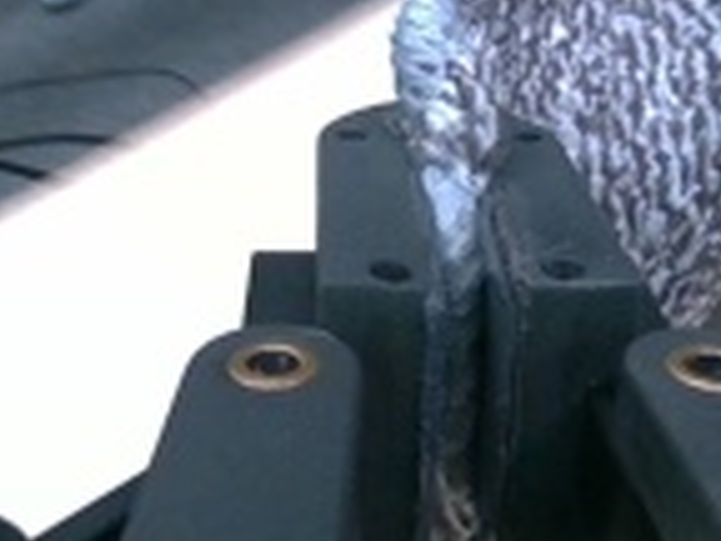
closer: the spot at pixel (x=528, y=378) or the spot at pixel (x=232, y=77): the spot at pixel (x=528, y=378)
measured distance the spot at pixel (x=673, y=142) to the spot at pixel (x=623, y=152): 0.006 m
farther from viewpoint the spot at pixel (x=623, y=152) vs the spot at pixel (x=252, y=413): the spot at pixel (x=623, y=152)
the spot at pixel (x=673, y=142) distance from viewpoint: 0.119 m
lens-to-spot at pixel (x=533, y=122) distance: 0.113 m
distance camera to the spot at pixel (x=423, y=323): 0.081 m
